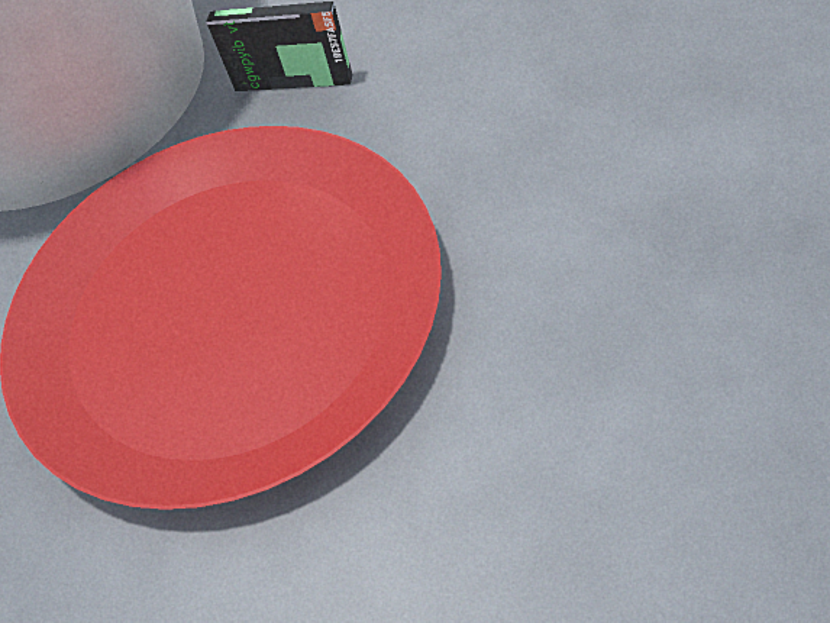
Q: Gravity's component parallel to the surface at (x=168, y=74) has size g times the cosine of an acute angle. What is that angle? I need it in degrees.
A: 7
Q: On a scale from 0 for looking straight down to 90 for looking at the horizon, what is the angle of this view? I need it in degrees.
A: 34
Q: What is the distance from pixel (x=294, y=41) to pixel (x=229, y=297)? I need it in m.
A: 0.134
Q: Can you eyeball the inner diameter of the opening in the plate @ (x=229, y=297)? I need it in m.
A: 0.178
